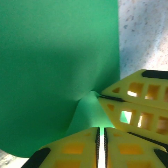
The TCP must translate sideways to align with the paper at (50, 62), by 27 millimetres left.
